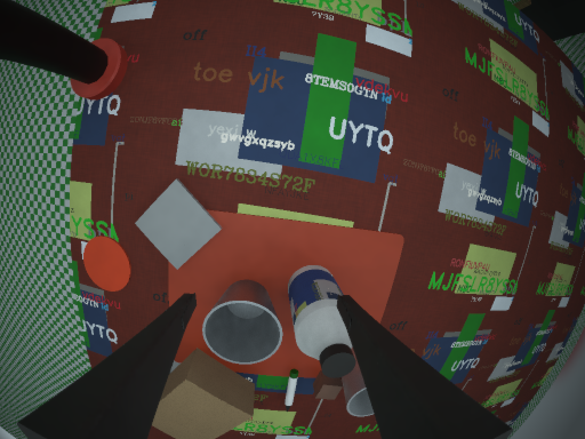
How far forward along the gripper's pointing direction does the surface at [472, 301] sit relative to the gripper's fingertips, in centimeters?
19.9 cm ahead.
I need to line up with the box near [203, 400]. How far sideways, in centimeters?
Just about 8.9 cm to the left.
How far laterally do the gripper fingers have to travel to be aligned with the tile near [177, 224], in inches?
Maybe 4.5 in to the left.
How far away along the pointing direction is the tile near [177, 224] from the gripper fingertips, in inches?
Roughly 7.3 in ahead of the tips.
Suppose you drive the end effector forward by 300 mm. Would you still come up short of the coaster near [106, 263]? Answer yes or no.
no
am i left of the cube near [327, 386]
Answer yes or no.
yes
